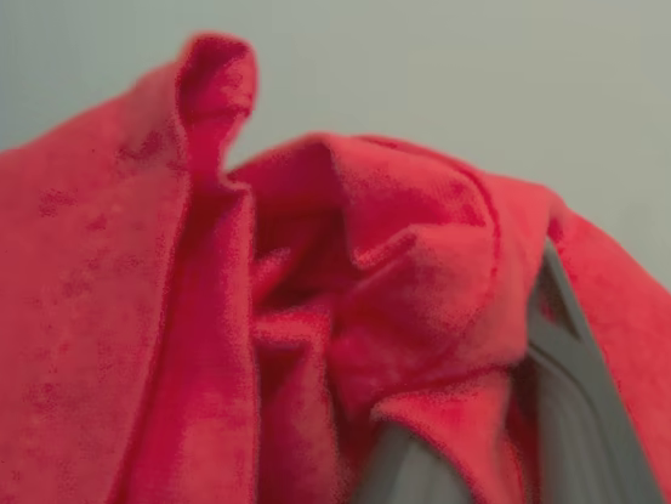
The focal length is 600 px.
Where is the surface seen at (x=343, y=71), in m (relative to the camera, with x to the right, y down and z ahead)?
(0.009, -0.181, 0.603)

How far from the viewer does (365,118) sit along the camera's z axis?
61.0 centimetres

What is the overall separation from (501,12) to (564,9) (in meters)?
0.057

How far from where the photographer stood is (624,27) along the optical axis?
0.462 m

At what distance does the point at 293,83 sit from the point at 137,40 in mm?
191

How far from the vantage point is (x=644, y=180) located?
497 mm

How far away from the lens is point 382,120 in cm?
60.2

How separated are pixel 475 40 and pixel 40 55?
0.524 m

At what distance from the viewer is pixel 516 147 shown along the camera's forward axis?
54.5 centimetres

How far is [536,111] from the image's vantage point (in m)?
0.524

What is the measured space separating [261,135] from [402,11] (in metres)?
0.208

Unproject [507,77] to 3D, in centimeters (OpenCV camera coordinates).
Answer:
(15.6, -16.3, 52.6)

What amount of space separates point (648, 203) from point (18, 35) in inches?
28.97

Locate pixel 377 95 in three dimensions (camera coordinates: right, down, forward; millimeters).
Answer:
(42, -156, 594)

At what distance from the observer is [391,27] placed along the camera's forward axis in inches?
22.14

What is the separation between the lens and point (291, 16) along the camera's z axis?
1.995 ft

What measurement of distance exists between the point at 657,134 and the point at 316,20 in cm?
34.5

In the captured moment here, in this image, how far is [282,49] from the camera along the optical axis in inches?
24.63
